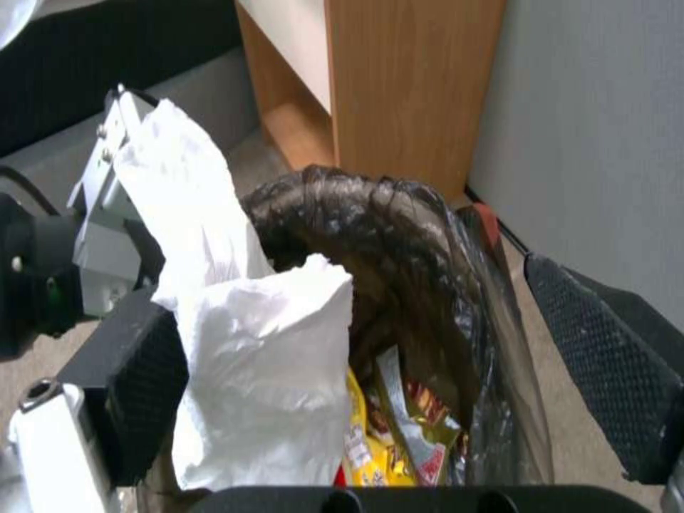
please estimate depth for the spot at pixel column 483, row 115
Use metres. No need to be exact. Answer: 0.68
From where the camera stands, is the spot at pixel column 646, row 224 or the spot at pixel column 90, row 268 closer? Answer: spot at pixel column 90, row 268
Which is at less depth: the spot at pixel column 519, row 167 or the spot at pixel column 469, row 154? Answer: spot at pixel column 519, row 167
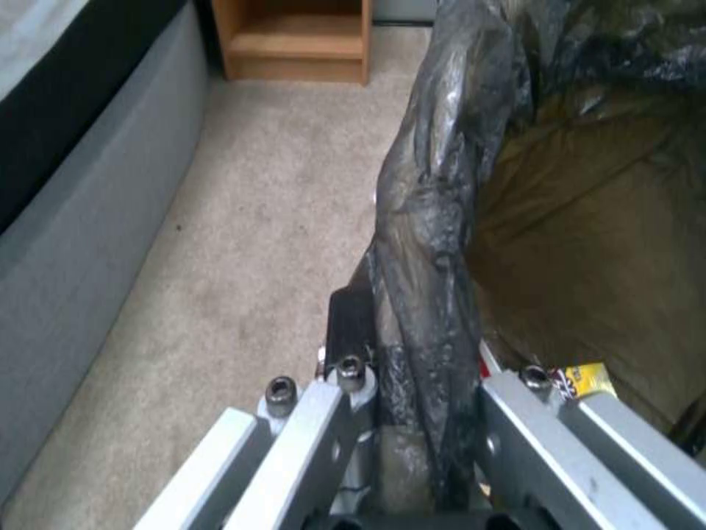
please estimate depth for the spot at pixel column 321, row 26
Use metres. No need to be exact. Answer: 1.14
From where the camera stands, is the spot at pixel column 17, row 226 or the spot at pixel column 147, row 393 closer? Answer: spot at pixel column 17, row 226
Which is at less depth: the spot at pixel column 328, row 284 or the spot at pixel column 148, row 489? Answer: spot at pixel column 148, row 489
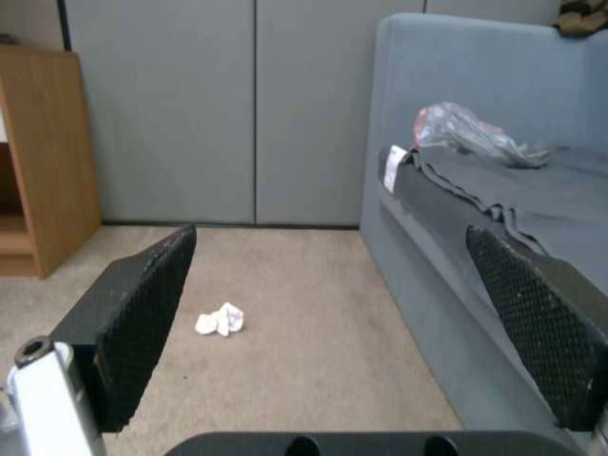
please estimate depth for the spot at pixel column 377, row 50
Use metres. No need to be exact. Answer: 1.09
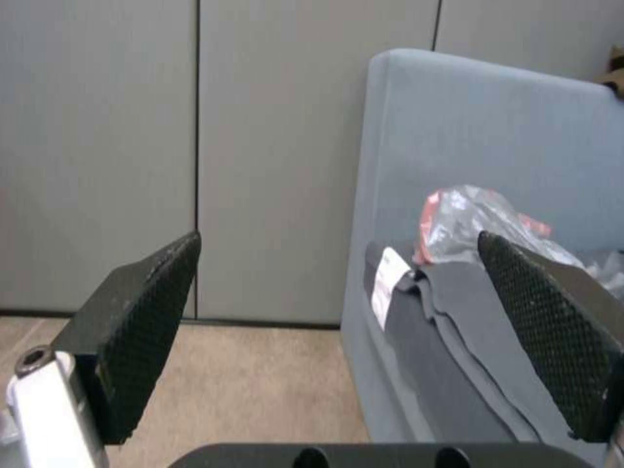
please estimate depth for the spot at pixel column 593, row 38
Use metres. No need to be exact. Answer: 0.89
